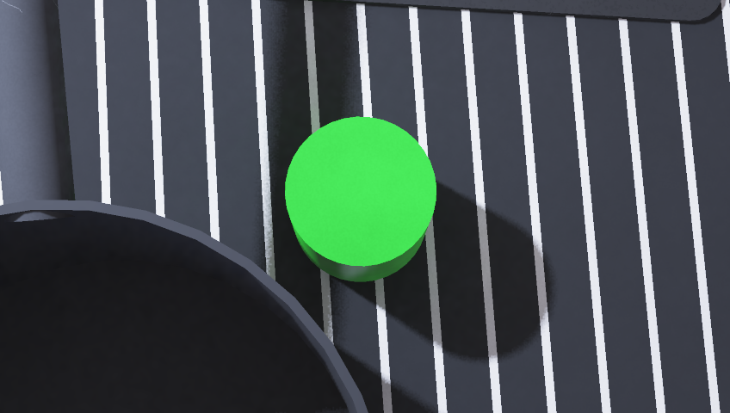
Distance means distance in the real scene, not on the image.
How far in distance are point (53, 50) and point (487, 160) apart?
0.18 meters

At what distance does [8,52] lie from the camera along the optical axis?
399 millimetres

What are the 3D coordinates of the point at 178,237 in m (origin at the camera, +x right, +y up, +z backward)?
(-0.057, -0.010, -0.412)

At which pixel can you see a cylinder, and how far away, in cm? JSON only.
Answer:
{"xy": [360, 198], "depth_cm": 46.0}

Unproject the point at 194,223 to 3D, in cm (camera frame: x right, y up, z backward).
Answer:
(-6.6, -0.6, -51.6)

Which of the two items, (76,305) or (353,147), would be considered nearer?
(353,147)

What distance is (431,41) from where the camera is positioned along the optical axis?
1.729 ft

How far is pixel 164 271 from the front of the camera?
1.669 feet

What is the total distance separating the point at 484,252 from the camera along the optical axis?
20.26 inches

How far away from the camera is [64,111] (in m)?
0.41

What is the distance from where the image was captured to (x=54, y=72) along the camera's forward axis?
1.327 ft

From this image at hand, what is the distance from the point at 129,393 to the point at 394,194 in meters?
0.13

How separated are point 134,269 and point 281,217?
59mm

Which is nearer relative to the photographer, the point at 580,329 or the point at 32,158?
the point at 32,158

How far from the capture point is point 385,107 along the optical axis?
1.715 ft

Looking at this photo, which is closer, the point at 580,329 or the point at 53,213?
the point at 53,213

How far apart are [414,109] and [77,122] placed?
13.2cm

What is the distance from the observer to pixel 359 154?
1.515ft
